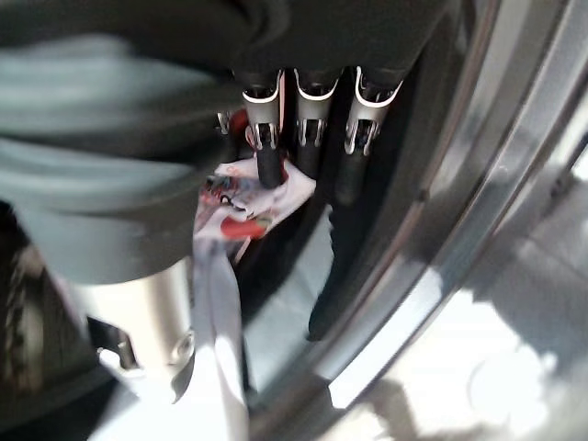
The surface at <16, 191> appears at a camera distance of 4.8 cm.
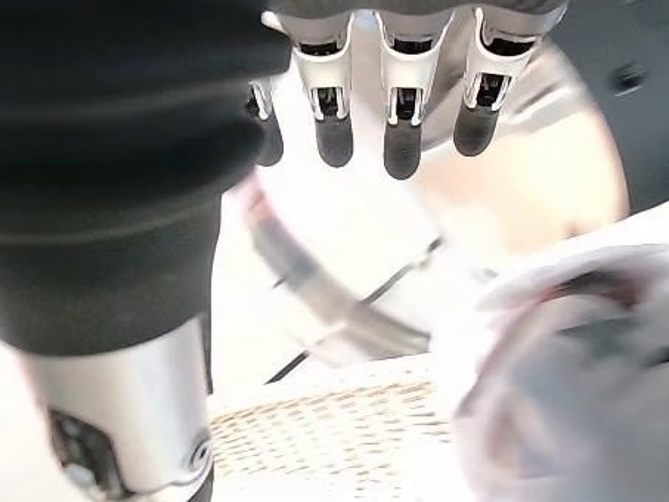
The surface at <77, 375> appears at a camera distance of 6.8 cm.
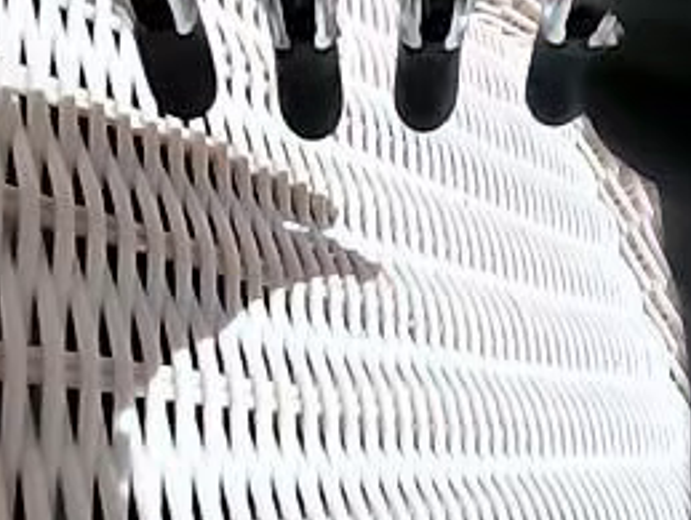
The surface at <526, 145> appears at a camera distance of 30.5 cm.
